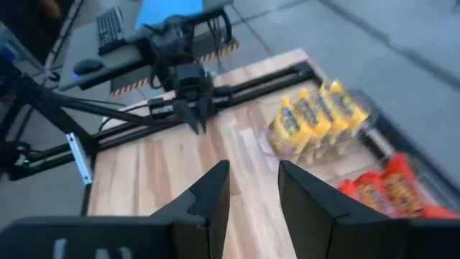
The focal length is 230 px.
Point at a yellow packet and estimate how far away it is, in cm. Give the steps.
Location: (290, 133)
Edge pixels: (276, 115), (300, 152)
Span in the image = sqrt((300 - 276)**2 + (152 - 115)**2) = 44 px
Physical span ~ 11.1 cm
Distance from the camera = focal length * physical span / span in the image = 230 * 11.1 / 44 = 58.0 cm
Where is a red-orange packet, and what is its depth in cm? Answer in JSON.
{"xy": [398, 176], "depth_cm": 42.0}
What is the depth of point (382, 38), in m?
2.07
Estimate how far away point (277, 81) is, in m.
0.77
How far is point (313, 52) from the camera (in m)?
2.14
